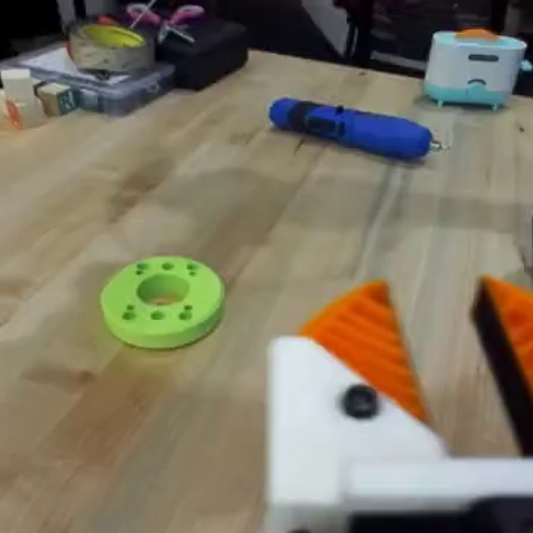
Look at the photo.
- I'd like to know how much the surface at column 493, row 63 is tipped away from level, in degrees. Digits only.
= 90
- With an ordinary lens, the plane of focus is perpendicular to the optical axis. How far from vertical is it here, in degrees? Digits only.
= 37
